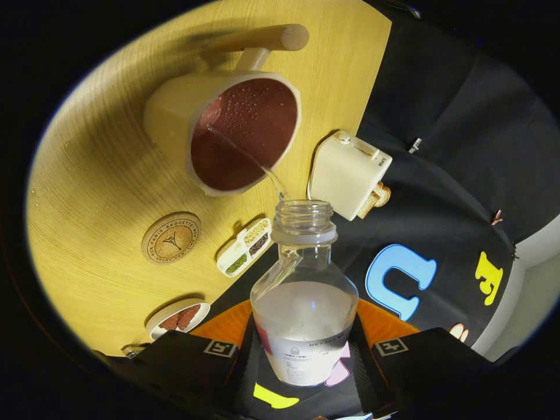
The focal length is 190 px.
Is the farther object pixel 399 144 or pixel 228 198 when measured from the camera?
pixel 399 144

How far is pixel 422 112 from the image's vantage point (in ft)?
1.999

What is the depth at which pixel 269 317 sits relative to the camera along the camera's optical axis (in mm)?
85

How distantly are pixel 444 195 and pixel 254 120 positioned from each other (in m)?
1.073

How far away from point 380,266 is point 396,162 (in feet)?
2.050

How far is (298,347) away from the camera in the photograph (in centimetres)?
7.7

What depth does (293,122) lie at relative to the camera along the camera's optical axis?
106 mm

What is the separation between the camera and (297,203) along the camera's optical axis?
0.094 m

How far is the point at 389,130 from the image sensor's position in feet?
2.717

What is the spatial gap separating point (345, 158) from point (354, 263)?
0.437 meters

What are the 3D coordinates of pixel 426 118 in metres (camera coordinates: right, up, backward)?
(0.679, 0.532, -0.613)

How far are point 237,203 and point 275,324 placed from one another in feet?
0.807

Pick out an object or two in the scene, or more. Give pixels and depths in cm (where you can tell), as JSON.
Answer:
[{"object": "wooden table", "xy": [92, 175]}, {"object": "white plate", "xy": [178, 318], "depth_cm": 30.5}, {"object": "round cork coaster", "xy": [171, 237], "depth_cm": 21.4}, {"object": "clear bottle", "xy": [304, 291]}, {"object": "small divided white dish", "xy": [245, 247], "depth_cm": 38.4}, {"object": "cream cup", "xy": [203, 110]}]

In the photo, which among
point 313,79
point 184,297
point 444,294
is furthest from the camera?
point 444,294

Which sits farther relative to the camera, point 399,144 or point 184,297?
point 399,144

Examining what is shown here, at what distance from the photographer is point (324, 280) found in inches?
3.51

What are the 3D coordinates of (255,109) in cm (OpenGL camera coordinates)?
(-1.9, 7.6, -11.1)

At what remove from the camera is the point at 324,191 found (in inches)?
19.01
